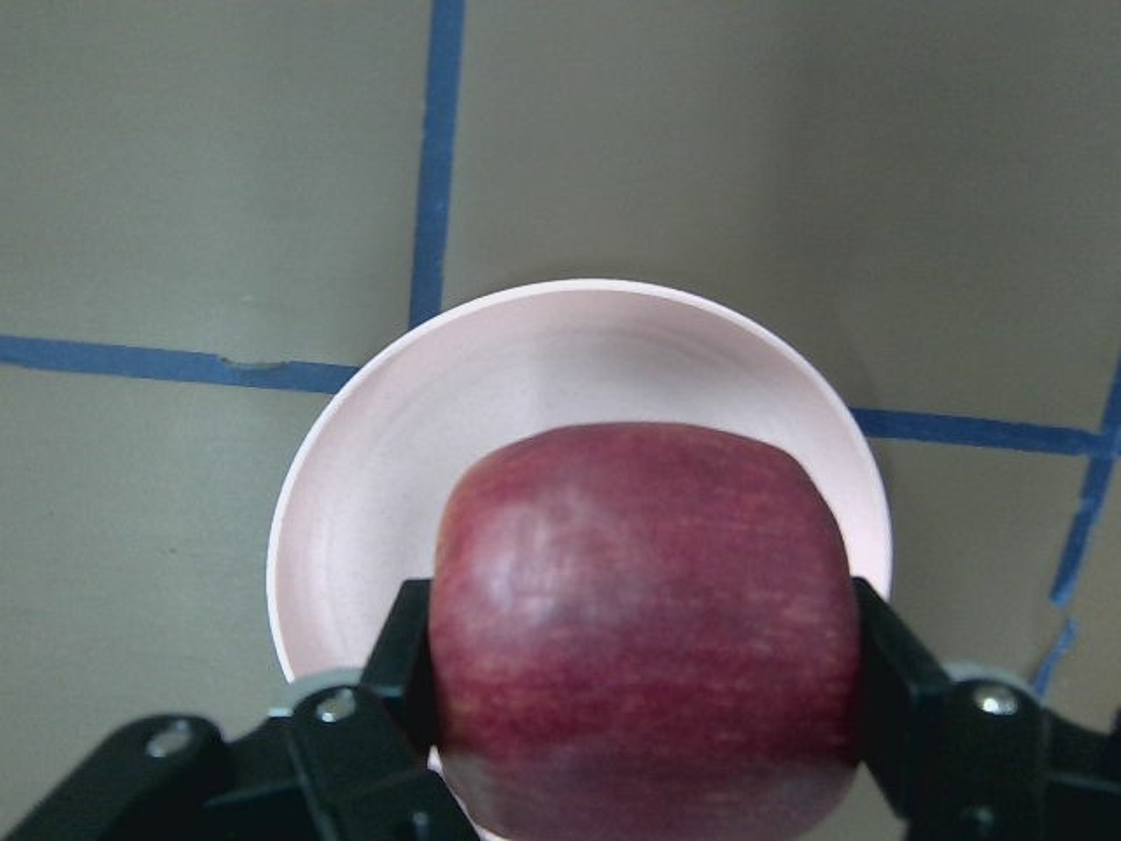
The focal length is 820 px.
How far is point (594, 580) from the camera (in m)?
0.118
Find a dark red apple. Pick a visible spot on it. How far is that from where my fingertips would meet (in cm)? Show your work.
Where the fingertips would meet: at (633, 616), depth: about 15.9 cm
Dark red apple: at (643, 626), depth: about 11.6 cm
Ahead = object depth - fingertip depth = 11.6 - 15.9 = -4.3 cm
Right of the fingertips: about -0.2 cm
Down from the fingertips: about -0.9 cm
Total distance = sqrt(ahead^2 + right^2 + down^2) = sqrt((-4.3)^2 + (-0.2)^2 + (-0.9)^2) = 4.4 cm
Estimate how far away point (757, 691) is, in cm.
11.6
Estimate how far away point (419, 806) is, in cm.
8.1
